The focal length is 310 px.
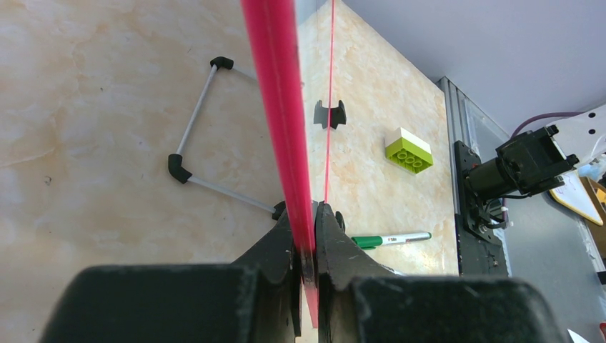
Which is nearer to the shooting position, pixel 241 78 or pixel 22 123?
pixel 22 123

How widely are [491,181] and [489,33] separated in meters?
0.35

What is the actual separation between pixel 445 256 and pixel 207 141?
34.4 centimetres

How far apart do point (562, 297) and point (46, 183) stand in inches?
30.86

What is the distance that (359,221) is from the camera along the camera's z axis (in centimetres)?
35.4

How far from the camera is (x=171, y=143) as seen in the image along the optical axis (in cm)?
26.3

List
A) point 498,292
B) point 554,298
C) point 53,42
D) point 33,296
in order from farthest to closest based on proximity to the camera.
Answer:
point 554,298 → point 53,42 → point 33,296 → point 498,292

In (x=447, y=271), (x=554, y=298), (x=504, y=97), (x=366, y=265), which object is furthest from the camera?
(x=504, y=97)

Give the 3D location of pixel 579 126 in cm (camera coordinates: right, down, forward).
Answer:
(36.1, -6.0, 40.5)

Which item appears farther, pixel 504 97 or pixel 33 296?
pixel 504 97

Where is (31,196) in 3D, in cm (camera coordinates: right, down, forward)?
(-17.5, 1.6, 19.4)

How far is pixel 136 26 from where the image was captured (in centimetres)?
29.4

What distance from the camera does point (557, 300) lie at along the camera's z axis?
555mm

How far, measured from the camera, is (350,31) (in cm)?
55.5

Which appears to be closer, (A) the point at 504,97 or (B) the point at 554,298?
(B) the point at 554,298

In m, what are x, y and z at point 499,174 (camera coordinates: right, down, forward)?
(0.306, 0.004, 0.489)

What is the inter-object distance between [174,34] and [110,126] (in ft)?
0.43

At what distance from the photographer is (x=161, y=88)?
0.28m

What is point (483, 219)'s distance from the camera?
0.50 meters

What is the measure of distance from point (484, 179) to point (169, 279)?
1.844 feet

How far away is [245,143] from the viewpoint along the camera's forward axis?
1.012 ft

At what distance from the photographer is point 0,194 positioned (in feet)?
0.61

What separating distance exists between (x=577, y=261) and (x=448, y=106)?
0.47 meters
